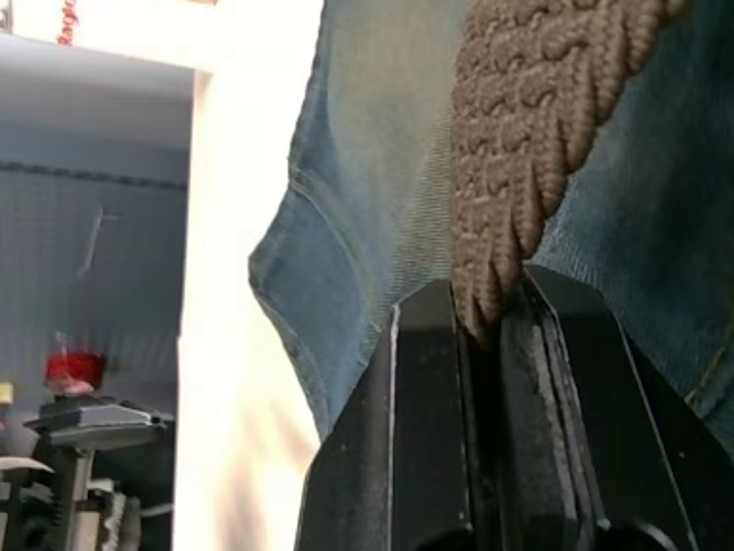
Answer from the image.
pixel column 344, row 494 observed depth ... 65 mm
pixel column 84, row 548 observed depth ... 310 mm
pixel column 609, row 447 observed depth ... 61 mm
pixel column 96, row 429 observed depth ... 312 mm
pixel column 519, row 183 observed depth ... 74 mm
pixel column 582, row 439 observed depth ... 61 mm
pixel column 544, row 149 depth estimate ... 71 mm
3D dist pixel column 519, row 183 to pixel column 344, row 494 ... 33 mm
